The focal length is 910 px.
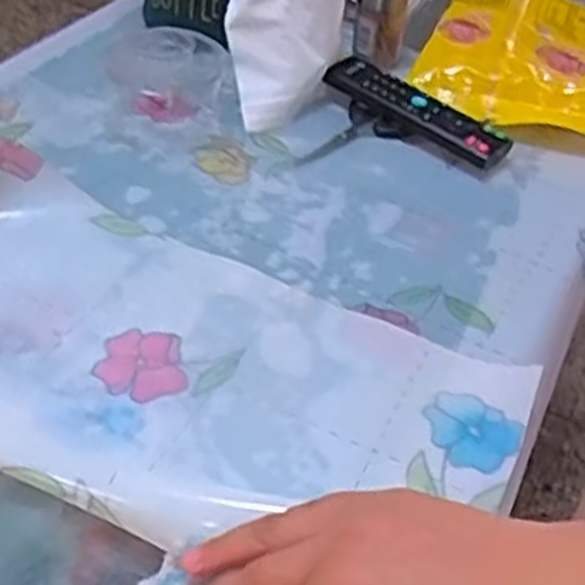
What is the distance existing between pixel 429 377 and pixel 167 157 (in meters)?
0.271

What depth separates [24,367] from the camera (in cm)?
53.0

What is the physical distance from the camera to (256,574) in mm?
380

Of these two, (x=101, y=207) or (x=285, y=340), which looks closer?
(x=285, y=340)

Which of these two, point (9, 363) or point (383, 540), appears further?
point (9, 363)

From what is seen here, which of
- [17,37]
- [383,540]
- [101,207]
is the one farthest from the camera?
[17,37]

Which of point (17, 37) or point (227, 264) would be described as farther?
point (17, 37)

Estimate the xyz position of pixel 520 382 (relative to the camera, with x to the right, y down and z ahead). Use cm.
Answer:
(13.5, 5.3, 54.3)

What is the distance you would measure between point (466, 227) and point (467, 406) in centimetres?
16.6

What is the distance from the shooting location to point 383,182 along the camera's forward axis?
0.682 metres

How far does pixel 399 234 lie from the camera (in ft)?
2.103

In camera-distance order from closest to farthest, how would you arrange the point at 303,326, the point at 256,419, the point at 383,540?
the point at 383,540, the point at 256,419, the point at 303,326

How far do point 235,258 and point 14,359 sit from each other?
157 millimetres

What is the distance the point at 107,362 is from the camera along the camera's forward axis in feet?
1.775

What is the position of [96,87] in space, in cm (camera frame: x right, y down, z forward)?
(-15.8, -16.4, 72.6)

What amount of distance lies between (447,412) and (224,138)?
11.92 inches

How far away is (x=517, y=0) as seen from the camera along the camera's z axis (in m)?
0.806

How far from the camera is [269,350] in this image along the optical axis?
21.77 inches

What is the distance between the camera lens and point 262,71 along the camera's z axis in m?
0.709

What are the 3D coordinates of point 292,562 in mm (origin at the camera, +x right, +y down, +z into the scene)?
(0, 108, 369)

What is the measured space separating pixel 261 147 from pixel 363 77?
0.357ft

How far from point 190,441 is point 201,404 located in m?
0.028

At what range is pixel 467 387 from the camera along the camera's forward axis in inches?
21.44
